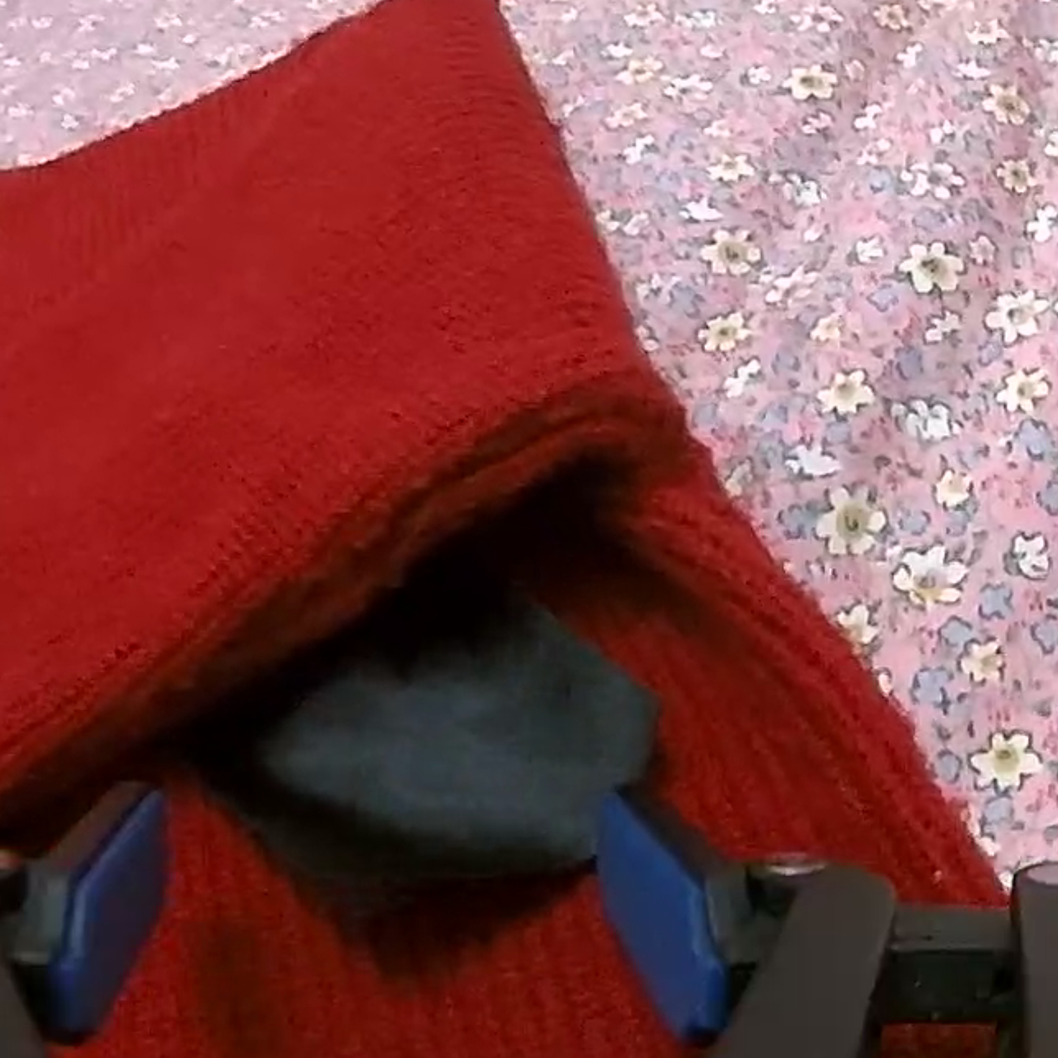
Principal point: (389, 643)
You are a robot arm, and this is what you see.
Input: Using a camera-centered coordinate system with x right, y down, z forward, where is the dark cuff, in centimetres?
Output: (1.0, 3.4, 16.5)
